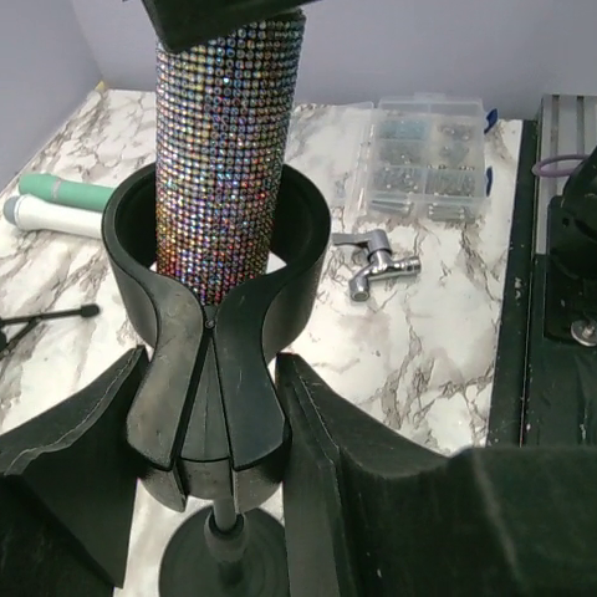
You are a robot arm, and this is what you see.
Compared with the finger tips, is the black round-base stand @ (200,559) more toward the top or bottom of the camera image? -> The black round-base stand @ (200,559) is closer to the bottom edge than the finger tips.
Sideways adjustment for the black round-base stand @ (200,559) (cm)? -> 2.3cm left.
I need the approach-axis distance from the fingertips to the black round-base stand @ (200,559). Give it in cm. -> About 1.0cm along the axis.
